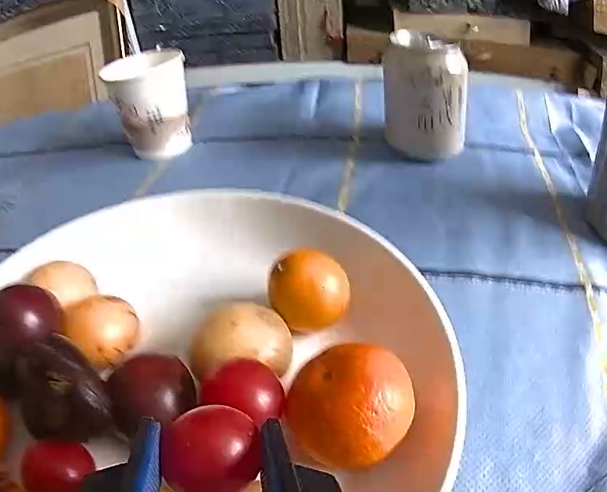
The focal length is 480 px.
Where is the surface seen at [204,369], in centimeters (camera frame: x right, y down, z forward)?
(-4.0, 5.0, 19.0)

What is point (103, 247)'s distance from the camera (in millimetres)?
267

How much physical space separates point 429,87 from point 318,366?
242 mm

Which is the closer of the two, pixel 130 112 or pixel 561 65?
pixel 130 112

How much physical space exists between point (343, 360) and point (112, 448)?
3.96 inches

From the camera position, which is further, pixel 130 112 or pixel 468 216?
pixel 130 112

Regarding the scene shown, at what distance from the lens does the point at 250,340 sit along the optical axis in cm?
19.2

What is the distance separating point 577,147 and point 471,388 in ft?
0.94

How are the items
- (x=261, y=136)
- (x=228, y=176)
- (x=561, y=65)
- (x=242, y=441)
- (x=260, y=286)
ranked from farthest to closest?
1. (x=561, y=65)
2. (x=261, y=136)
3. (x=228, y=176)
4. (x=260, y=286)
5. (x=242, y=441)

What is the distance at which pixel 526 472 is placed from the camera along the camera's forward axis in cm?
17.2

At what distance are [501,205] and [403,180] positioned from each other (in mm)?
74

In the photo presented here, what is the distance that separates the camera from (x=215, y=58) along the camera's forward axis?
1.24 metres

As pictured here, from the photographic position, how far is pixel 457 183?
34.2 cm

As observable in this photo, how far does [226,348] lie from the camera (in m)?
0.19

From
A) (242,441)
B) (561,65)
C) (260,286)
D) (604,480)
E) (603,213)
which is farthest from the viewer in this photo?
(561,65)

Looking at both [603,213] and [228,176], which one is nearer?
[603,213]

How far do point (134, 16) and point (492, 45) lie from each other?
0.93 m

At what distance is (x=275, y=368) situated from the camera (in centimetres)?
19.3

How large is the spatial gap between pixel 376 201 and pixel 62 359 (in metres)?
0.23

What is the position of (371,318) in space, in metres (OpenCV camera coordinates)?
(0.032, 0.033, 0.221)

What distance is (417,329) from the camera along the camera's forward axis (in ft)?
0.66

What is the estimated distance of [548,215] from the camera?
0.31 meters

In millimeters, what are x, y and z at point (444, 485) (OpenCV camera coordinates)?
(49, 75, 138)
